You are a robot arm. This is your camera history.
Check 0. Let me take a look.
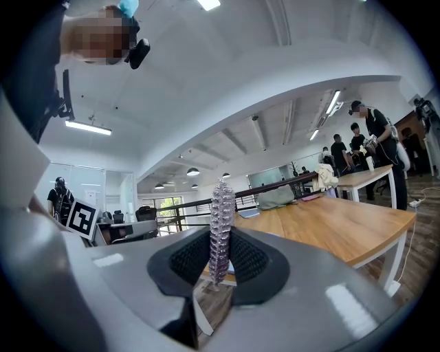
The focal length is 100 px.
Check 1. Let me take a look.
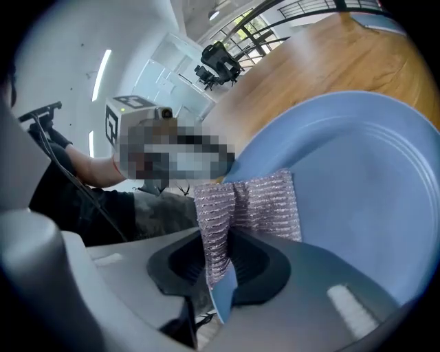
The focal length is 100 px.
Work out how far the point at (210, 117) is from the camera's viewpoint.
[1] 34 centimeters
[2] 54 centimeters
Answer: 1
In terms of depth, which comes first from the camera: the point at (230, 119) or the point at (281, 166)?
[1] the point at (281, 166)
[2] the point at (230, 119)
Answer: 1
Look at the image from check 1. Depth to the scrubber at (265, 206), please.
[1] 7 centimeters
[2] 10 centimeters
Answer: 2
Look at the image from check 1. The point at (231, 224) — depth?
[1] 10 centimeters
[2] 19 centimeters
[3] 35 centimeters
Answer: 1
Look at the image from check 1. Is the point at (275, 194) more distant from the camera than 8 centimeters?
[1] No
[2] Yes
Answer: 2
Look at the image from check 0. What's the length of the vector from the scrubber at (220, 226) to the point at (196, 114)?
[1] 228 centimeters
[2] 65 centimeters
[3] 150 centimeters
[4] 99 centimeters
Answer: 1
